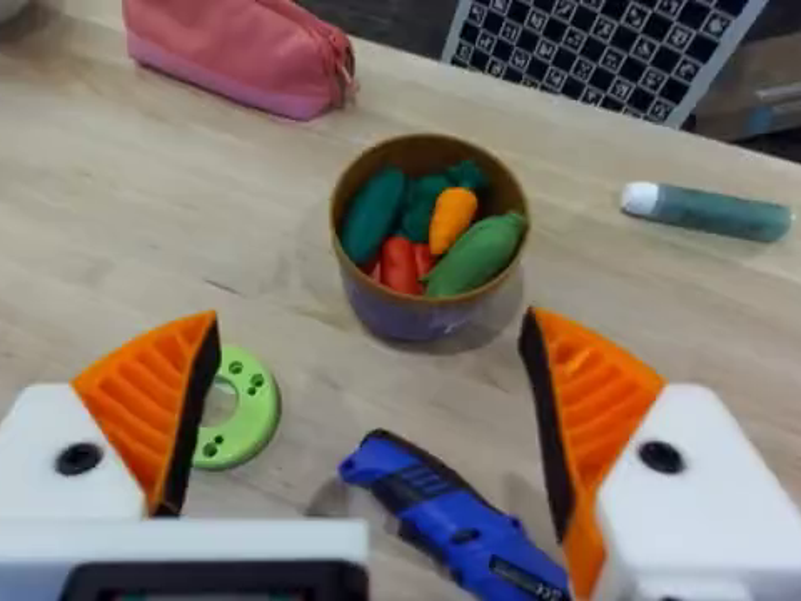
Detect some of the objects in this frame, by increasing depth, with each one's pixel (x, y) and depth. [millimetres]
1. green toy cucumber: [481, 252]; 411 mm
2. purple bowl: [387, 314]; 421 mm
3. green plastic ring: [254, 421]; 427 mm
4. orange toy carrot: [456, 207]; 430 mm
5. red toy vegetable: [403, 264]; 438 mm
6. green toy cucumber: [372, 214]; 439 mm
7. green marker: [756, 221]; 514 mm
8. pink pencil case: [277, 57]; 546 mm
9. black white calibration board: [653, 60]; 1369 mm

